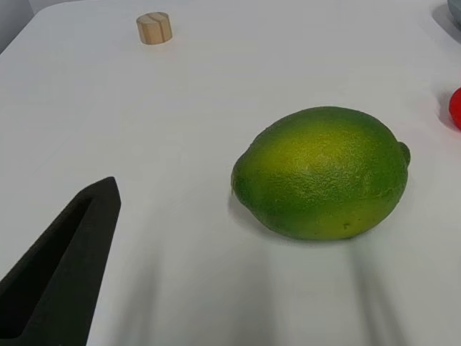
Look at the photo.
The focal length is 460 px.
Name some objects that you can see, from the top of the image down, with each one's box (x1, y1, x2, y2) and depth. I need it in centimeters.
- small wooden block: [137, 12, 172, 45]; 45.0 cm
- green lime: [232, 107, 410, 240]; 20.9 cm

